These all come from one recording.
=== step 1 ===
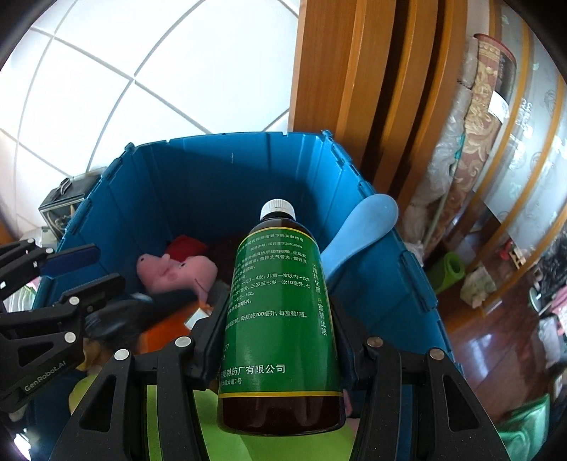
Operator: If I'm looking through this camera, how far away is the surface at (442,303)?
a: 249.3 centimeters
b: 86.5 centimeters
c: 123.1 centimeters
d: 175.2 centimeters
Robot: b
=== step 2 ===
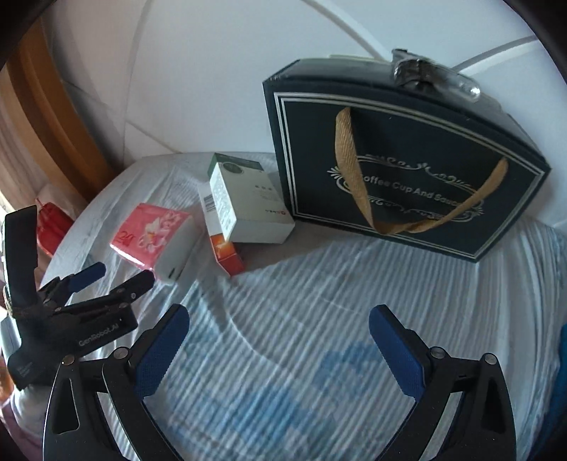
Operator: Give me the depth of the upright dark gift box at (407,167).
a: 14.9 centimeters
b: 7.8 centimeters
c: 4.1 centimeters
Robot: a
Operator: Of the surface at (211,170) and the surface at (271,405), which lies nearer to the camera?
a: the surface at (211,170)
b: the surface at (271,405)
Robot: b
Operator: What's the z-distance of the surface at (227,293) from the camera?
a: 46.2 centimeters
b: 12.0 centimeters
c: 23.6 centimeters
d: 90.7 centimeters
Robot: c
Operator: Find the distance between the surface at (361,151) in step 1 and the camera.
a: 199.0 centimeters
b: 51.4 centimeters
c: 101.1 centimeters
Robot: b
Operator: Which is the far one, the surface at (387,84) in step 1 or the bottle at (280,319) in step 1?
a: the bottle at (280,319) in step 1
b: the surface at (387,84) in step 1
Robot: b
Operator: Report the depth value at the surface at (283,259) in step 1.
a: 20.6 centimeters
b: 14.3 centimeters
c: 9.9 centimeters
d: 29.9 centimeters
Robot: c
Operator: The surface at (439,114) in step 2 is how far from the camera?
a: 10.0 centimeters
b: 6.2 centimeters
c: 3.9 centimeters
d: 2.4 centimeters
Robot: a
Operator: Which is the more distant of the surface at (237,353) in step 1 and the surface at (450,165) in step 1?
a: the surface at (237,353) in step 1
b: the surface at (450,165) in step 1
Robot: b
